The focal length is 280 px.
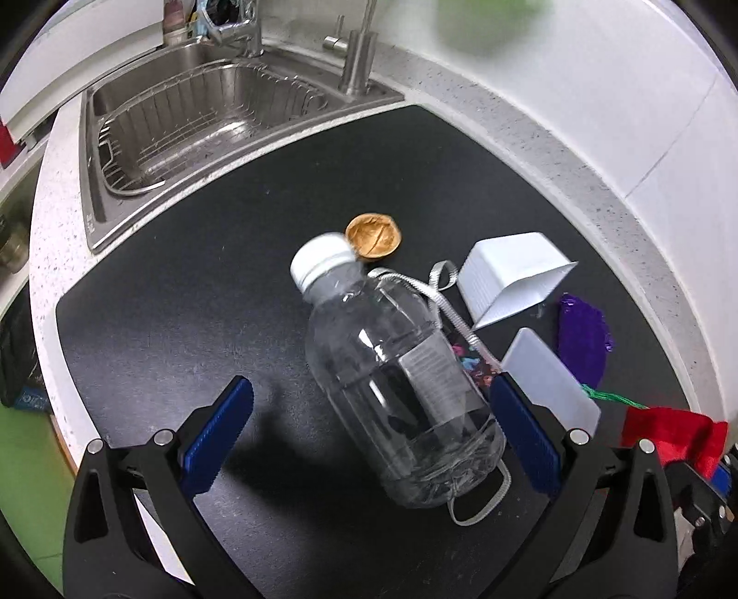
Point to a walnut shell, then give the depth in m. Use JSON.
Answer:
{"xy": [373, 236], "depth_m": 0.175}

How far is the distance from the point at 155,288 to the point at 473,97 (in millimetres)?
407

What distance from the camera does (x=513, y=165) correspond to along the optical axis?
11.25 inches

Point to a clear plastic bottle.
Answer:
(392, 373)

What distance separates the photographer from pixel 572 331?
183 mm

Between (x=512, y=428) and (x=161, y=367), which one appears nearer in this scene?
(x=512, y=428)

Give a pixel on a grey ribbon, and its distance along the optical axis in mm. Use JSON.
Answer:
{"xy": [454, 316], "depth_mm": 159}

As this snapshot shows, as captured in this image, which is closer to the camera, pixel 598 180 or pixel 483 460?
pixel 483 460

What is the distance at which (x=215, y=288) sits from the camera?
0.153 metres

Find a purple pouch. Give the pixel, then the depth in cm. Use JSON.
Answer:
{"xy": [581, 336], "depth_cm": 18.2}

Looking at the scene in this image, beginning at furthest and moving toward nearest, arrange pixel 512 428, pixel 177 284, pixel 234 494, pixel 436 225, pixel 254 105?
pixel 254 105, pixel 436 225, pixel 177 284, pixel 234 494, pixel 512 428

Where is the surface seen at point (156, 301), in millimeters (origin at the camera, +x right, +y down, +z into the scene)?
(-132, 2, 141)

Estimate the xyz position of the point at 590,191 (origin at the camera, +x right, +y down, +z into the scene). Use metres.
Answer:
(0.279, -0.134, 0.256)

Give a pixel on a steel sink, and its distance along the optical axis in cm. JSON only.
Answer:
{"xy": [193, 120], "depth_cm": 37.5}

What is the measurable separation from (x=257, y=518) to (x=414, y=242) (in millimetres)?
199

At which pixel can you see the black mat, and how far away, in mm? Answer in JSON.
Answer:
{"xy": [184, 314], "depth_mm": 143}

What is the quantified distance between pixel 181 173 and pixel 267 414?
0.205 m

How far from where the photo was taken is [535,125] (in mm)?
258

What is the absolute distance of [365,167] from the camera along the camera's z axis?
0.224m

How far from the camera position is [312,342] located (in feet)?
0.361

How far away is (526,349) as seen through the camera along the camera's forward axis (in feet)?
0.550

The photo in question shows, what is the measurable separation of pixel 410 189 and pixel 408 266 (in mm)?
78

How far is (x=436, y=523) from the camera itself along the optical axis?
0.117 meters
